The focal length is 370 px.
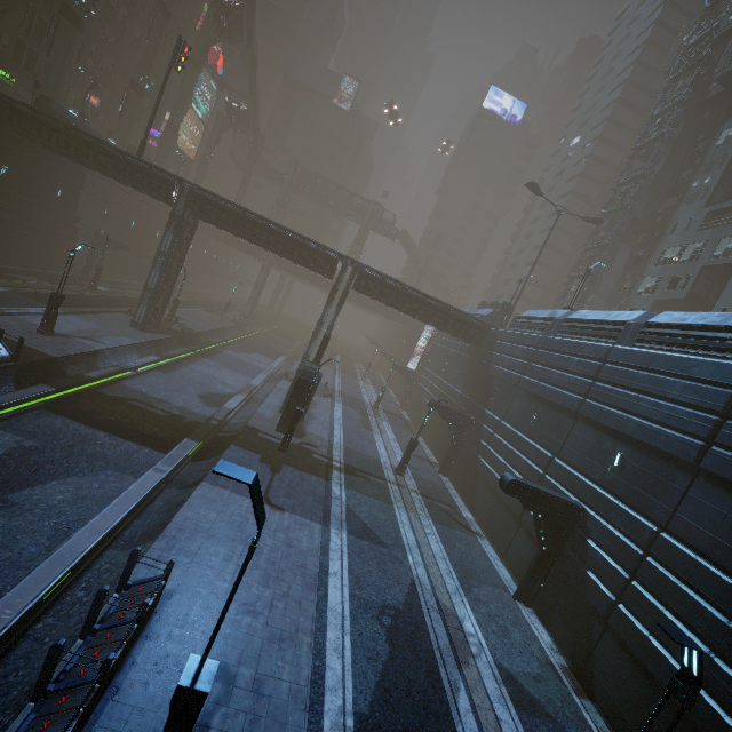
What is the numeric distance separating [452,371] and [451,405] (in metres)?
4.83

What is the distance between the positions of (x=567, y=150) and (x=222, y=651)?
83888 mm

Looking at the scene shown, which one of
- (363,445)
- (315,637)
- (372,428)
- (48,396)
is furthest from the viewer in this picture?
(372,428)

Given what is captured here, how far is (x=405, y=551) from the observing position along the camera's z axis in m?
15.6

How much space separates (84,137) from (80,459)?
28342 millimetres

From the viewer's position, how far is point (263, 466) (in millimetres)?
17297

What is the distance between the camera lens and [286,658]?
8.90 meters

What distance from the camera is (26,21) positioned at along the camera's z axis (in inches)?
1315

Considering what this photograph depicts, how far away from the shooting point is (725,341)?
1312cm

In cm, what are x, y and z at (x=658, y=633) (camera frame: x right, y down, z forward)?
(868, 794, 1088)

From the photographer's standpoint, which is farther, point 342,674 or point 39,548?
point 39,548

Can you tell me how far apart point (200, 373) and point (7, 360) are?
13.6m

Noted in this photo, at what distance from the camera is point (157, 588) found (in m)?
8.08

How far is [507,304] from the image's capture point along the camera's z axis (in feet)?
126

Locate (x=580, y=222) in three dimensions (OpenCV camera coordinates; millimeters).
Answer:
(35596, -23825, 60750)

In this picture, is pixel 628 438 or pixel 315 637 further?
pixel 628 438

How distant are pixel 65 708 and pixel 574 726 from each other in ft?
42.4

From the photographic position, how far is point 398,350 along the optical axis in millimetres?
63219

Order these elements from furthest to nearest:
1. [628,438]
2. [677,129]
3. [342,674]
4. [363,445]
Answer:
1. [677,129]
2. [363,445]
3. [628,438]
4. [342,674]

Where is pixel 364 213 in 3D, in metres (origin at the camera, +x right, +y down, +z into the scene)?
(-0.34, -30.22, 72.44)

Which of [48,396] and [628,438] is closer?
[628,438]

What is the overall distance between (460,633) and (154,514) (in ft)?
36.7

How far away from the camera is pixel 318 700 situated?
8.28 m
